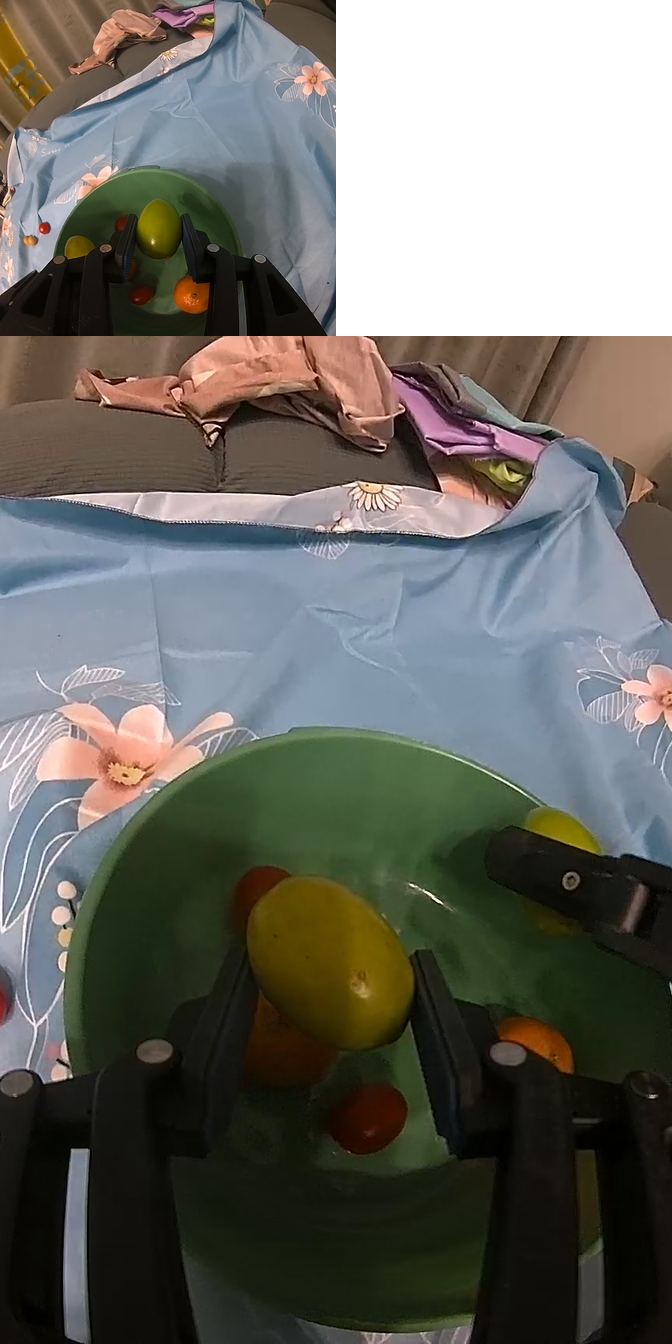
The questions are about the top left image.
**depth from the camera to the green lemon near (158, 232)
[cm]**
9.2 cm

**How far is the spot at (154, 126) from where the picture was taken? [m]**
0.329 m

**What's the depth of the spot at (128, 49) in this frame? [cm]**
41.5 cm

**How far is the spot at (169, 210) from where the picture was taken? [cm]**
10.5 cm

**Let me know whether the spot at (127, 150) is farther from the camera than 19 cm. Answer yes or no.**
yes

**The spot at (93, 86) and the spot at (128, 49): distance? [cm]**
17.3 cm

